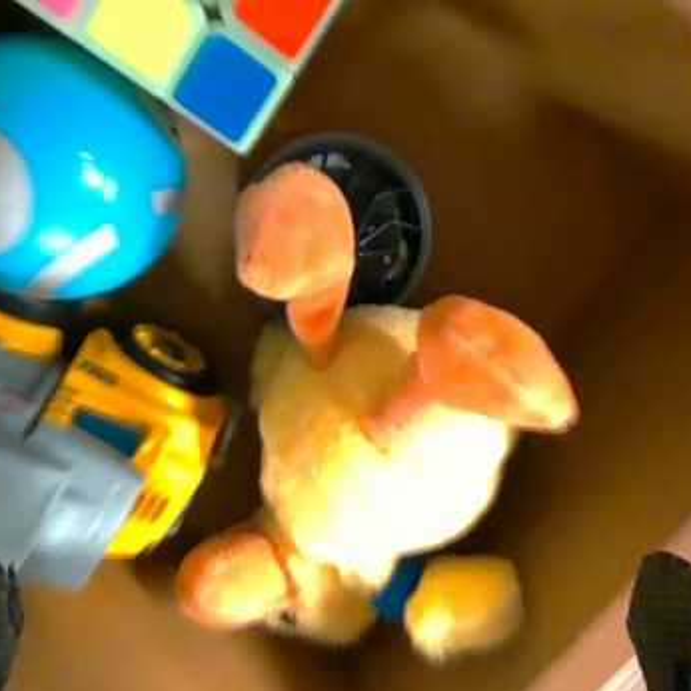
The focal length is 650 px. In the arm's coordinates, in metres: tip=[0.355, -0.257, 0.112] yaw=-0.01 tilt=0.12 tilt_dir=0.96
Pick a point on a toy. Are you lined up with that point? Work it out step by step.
Toy: at (400, 390)
Going straight down, the gripper lands at: (308, 405)
Gap right in the picture: about 0.020 m
Gap up in the picture: about 0.008 m
Picture right, in the arm's axes = (cos(yaw), sin(yaw)) = (cos(-0.01), sin(-0.01)) = (1.000, -0.010)
Picture up, in the arm's axes = (-sin(yaw), cos(yaw)) = (0.010, 1.000)
Move = gap right * picture right + gap up * picture up = 0.020 * (1.000, -0.010) + 0.008 * (0.010, 1.000) = (0.020, 0.008) m
Goal = tip + move = (0.355, -0.257) + (0.020, 0.008) = (0.375, -0.249) m
Length of the move = sqrt(0.020^2 + 0.008^2) = 0.022 m
Lined up (within 0.02 m)? 0.022 >= 0.02, so no
